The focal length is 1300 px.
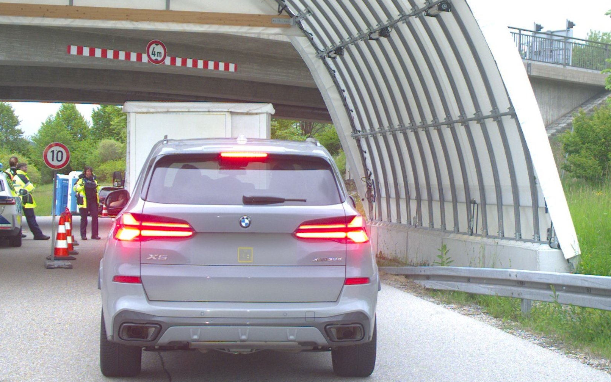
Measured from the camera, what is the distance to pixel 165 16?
25873mm

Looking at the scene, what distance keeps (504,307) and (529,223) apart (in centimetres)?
424

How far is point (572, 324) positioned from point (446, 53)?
8.13 metres

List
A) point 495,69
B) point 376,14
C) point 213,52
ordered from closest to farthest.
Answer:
point 495,69 → point 376,14 → point 213,52

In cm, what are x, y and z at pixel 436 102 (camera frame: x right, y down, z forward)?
(217, -146, 2157)

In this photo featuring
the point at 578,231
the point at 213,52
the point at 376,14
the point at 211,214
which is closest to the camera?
the point at 211,214

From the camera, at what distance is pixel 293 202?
29.5 ft

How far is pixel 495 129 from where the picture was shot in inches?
751

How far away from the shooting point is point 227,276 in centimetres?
855

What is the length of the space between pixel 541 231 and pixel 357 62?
24.9 ft

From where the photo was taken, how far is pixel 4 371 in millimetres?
9580

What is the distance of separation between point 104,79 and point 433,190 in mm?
22910

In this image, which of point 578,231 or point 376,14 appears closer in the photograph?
point 578,231

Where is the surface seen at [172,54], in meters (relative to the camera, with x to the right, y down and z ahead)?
(-4.04, -4.11, 39.46)

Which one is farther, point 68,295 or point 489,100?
point 489,100

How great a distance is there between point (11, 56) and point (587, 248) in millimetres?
23169

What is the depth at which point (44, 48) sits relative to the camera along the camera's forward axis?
3697 centimetres

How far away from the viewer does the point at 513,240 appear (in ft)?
62.2

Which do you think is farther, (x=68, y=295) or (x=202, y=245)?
(x=68, y=295)

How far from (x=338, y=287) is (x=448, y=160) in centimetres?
1334

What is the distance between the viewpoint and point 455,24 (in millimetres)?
18876

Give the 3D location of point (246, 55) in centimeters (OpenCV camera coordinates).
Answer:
(-187, -426, 4105)

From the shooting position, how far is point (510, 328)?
43.3ft
